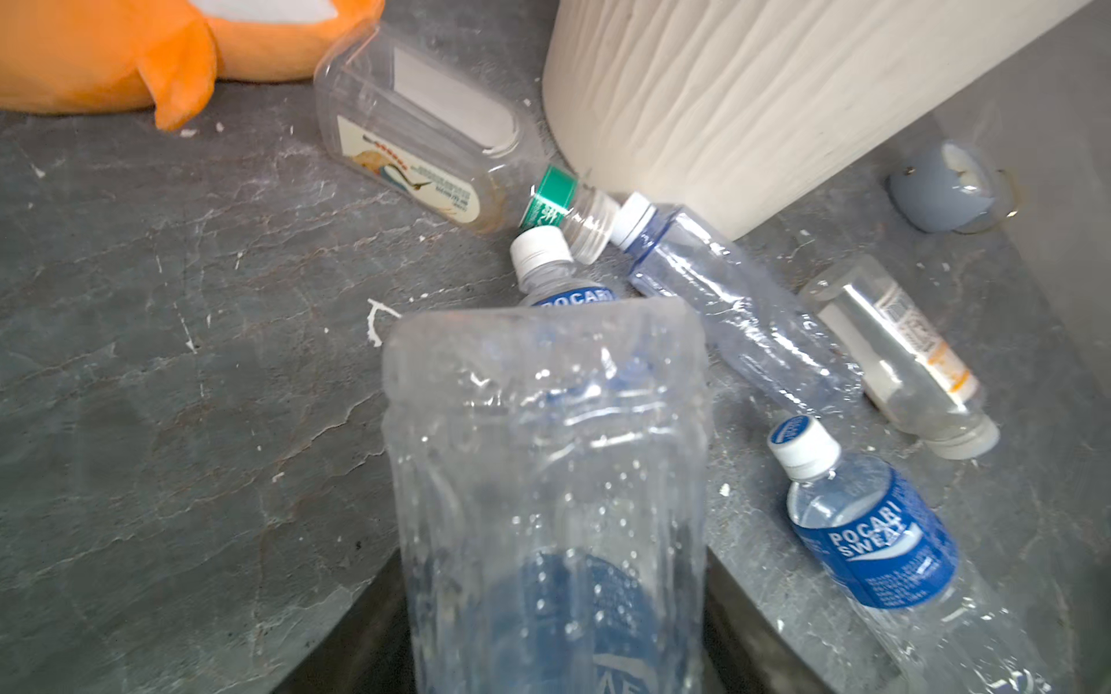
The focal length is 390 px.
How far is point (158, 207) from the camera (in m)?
0.189
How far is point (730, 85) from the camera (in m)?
0.186
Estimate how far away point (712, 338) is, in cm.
24.9
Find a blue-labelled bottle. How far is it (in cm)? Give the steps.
Location: (958, 644)
Endpoints: (852, 602), (947, 533)
Apparent size = sqrt((947 - 852)**2 + (602 - 533)**2) = 117 px
Real size ~ 5.8 cm
Depth = focal length * real size / apparent size = 390 * 5.8 / 117 = 19.3 cm
